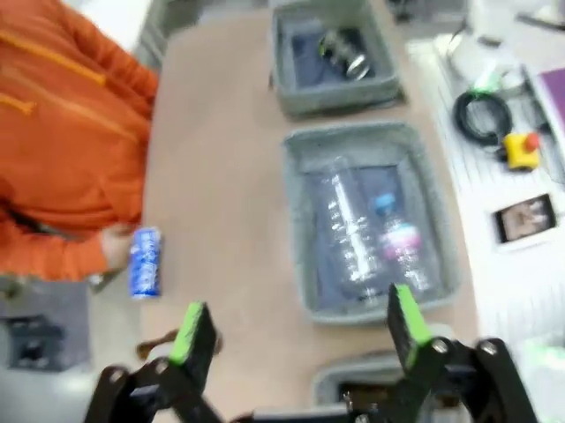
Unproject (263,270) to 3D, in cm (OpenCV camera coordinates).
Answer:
(-3.3, 9.1, 52.9)

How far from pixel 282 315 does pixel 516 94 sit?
774 millimetres

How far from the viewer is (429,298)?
430 mm

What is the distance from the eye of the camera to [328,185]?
538 mm

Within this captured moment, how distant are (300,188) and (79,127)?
416 mm

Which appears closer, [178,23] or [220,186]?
[220,186]

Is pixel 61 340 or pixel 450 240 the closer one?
pixel 450 240

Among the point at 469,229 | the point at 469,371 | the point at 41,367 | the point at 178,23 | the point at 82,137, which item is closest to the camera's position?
the point at 469,371

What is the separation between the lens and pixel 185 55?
0.73 m

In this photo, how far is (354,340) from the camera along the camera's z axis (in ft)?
1.54

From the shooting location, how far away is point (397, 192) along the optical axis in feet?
1.67

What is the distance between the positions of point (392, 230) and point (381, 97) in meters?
0.25

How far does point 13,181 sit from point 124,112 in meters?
0.27

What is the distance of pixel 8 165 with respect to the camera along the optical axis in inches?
15.08

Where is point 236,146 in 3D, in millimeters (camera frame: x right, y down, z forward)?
(-92, -136, 609)

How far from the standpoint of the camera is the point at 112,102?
55.1cm

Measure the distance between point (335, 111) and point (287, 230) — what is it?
9.41 inches

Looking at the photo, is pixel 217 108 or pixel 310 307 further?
pixel 217 108

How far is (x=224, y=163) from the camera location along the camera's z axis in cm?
60.3

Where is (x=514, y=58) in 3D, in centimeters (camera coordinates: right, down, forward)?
(58.6, -40.2, 58.6)

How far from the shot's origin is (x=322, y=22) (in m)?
0.65

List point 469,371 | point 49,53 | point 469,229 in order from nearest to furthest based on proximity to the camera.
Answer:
point 469,371, point 49,53, point 469,229

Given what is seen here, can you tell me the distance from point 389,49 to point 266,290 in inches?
19.15
